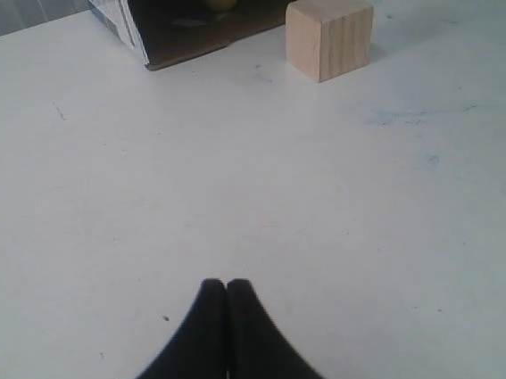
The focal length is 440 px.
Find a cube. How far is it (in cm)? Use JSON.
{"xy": [328, 31], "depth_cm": 41.5}
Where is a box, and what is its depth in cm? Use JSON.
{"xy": [168, 33], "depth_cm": 56.3}
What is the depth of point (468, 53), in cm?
46.1
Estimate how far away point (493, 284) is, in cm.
25.7
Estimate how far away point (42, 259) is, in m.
0.309
